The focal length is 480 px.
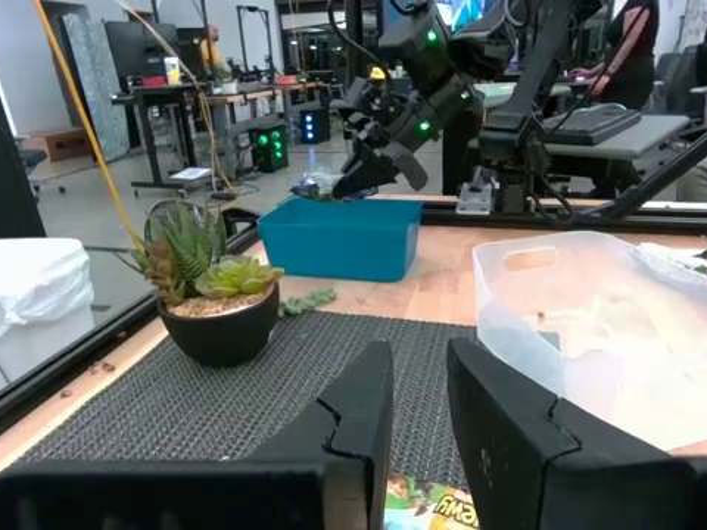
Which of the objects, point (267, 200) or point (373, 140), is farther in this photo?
point (267, 200)

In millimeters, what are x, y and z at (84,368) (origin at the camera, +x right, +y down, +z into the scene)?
(-234, 90, 420)

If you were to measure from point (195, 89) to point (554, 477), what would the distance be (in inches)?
163.49

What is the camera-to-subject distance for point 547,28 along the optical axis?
2.149 ft

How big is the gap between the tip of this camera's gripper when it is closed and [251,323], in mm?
302

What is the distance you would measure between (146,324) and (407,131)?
1.169ft

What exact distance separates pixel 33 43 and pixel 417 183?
5249mm

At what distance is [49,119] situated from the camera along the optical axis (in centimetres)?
463.0

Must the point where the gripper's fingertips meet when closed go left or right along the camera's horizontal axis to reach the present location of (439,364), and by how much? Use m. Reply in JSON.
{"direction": "right", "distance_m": 0.058}

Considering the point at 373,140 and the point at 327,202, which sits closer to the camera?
the point at 373,140

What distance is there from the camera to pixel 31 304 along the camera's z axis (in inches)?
51.38

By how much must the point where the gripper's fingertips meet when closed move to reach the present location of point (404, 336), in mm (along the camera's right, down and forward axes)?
(33, 46, 334)

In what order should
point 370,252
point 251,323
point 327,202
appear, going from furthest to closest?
point 327,202 > point 370,252 > point 251,323

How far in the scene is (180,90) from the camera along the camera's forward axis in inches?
145.87

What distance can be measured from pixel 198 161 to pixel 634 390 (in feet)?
14.75

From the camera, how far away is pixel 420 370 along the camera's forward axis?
1.286ft

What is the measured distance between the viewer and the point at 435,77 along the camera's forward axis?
0.54m

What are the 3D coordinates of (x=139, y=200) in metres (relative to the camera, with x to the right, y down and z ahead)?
(-1.691, -0.506, 3.822)

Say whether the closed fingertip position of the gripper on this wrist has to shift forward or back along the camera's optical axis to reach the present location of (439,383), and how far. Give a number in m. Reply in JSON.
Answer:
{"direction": "forward", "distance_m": 0.265}

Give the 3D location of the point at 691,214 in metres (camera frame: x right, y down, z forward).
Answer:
(0.494, -0.074, 0.674)

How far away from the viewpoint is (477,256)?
1.338 ft

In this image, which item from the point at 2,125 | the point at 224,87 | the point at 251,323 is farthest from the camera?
the point at 224,87

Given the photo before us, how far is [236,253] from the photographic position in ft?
2.15

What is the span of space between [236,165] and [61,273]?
10.403 feet

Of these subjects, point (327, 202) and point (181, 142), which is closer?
point (327, 202)

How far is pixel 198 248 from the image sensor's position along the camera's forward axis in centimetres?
40.7

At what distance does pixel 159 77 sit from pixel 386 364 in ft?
13.86
